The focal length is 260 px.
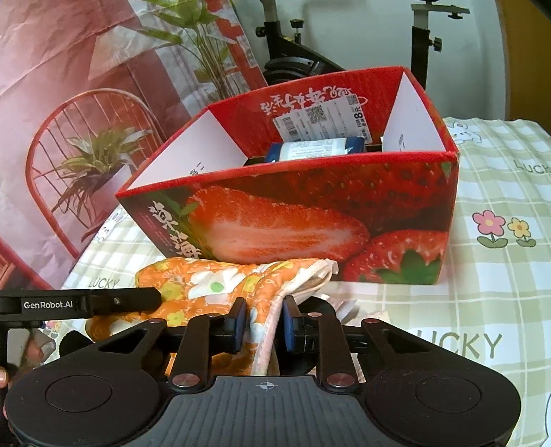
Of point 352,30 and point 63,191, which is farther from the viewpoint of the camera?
point 352,30

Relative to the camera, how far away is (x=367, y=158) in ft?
0.450

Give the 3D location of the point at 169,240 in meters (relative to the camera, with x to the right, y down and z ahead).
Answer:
(-0.118, 0.018, 0.277)

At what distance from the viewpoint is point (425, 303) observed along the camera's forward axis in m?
0.187

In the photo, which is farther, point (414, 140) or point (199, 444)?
point (414, 140)

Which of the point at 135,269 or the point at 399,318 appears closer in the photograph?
the point at 399,318

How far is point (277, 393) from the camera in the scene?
50 mm

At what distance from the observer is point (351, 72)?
29.1cm

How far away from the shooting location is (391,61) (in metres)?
0.949

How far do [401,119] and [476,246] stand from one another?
0.153 metres

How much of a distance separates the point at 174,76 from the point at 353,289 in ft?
2.604

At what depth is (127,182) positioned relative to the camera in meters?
0.265

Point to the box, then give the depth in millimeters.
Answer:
[311, 214], 181 millimeters

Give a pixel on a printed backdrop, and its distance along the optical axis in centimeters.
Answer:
(82, 101), 48.7 centimeters

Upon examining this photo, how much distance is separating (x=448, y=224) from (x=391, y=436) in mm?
150

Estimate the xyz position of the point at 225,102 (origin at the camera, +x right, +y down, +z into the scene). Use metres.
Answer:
(-0.076, -0.191, 0.377)

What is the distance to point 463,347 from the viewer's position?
145mm

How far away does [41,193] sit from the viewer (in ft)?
1.468

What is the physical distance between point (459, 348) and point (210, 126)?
0.423m
